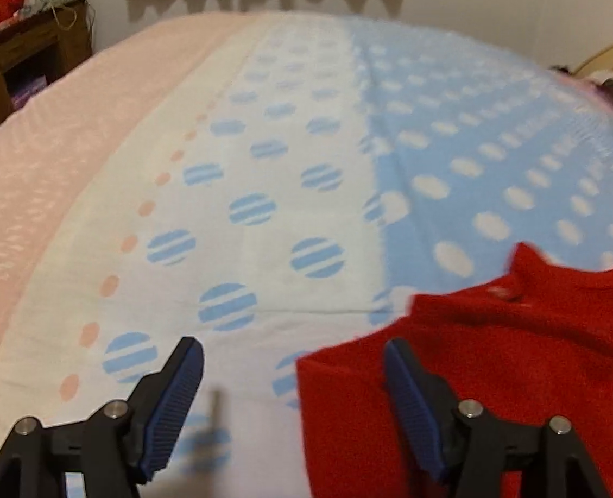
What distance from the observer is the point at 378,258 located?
7.30 inches

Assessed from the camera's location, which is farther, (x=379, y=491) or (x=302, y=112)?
(x=302, y=112)

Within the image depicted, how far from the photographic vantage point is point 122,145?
0.839 feet

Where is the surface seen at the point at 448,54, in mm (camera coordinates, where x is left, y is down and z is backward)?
(-313, -422, -584)

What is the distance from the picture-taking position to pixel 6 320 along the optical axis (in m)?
0.134

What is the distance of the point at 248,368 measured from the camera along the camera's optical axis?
139 millimetres

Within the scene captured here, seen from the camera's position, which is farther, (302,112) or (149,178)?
(302,112)

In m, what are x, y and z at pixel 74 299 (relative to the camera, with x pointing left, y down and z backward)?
(0.130, 0.028, -0.152)

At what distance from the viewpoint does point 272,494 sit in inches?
4.04

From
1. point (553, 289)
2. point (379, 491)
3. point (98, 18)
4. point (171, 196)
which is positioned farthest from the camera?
point (98, 18)

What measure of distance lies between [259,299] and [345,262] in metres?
0.052

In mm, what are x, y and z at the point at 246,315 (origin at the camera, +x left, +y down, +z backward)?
(29, 32, -157)

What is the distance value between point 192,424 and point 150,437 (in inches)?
2.52

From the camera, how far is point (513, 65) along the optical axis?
2.131 ft

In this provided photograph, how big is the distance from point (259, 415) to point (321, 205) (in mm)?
134

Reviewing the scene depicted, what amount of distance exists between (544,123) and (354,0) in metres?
1.553

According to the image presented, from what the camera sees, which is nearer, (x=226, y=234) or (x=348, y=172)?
(x=226, y=234)

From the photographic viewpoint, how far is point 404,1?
139.2 centimetres

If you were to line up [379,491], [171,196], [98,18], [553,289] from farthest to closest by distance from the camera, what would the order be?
[98,18], [171,196], [553,289], [379,491]

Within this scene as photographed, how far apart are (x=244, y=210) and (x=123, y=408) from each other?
153 mm

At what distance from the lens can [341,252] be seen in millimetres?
187

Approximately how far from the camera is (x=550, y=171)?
0.280 metres

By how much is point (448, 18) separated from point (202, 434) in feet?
6.853
